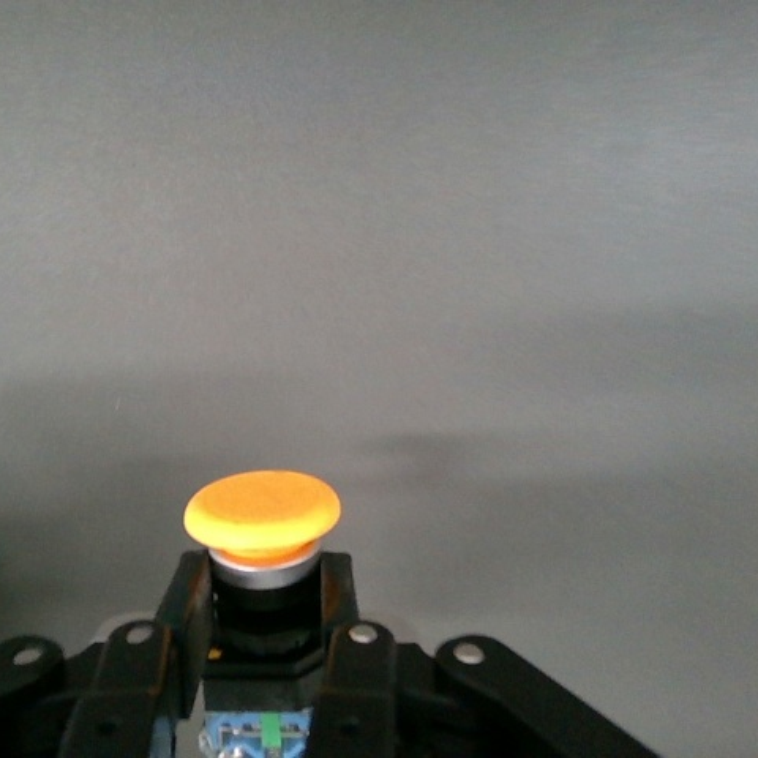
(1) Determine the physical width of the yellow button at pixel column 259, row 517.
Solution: 38 millimeters wide.
